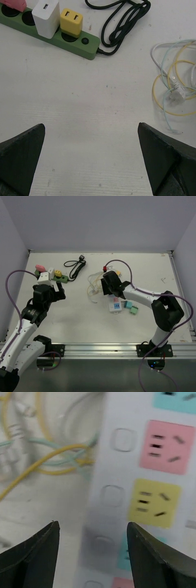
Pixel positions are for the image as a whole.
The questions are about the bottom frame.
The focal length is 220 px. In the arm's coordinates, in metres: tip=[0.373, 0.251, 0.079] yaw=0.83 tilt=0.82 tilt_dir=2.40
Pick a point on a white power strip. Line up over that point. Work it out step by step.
White power strip: at (119, 470)
Spot straight below the gripper: (93, 523)
Error right in the image ~ 0.019 m
Error up in the image ~ 0.039 m
Image right, in the arm's axes = (cos(yaw), sin(yaw)) = (cos(0.83), sin(0.83)) = (0.675, 0.738)
Image up, in the arm's axes = (-sin(yaw), cos(yaw)) = (-0.738, 0.675)
Move = error right * image right + error up * image up = 0.019 * (0.675, 0.738) + 0.039 * (-0.738, 0.675) = (-0.016, 0.040) m
Goal = tip + move = (0.373, 0.251) + (-0.016, 0.040) = (0.357, 0.291) m
Distance to move = sqrt((-0.016)**2 + 0.040**2) = 0.043 m
Lined up before moving (within 0.02 m)? 0.043 >= 0.02, so no
